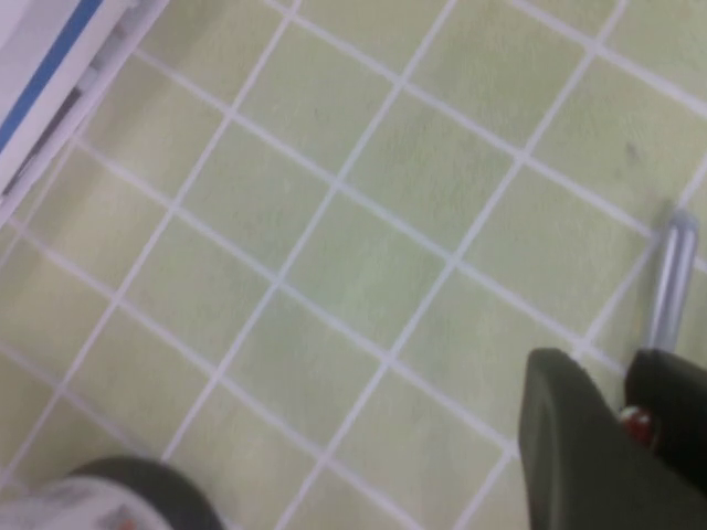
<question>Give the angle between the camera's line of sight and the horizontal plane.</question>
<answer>78°</answer>
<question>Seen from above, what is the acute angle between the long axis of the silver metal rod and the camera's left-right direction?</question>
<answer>79°</answer>
